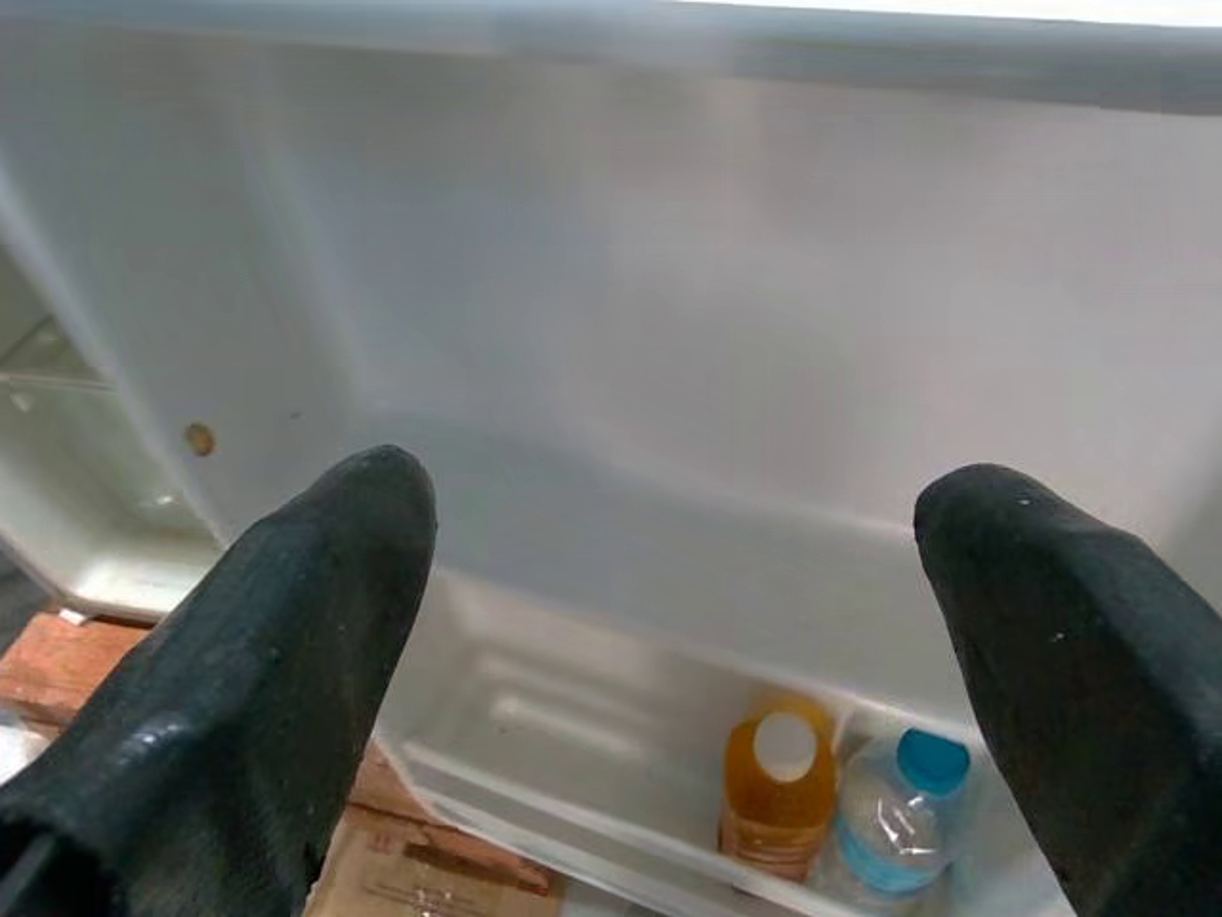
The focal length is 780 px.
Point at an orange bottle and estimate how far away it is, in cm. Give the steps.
Location: (778, 788)
Endpoints: (724, 782), (835, 789)
Span in pixels = √((835 − 724)² + (789 − 782)²) = 111 px
True span ≈ 5.7 cm
Depth = focal length × true span ÷ span in pixels = 780 × 5.7 ÷ 111 = 40.1 cm
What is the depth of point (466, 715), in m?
0.540
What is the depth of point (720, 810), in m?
0.458
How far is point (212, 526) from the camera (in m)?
0.312
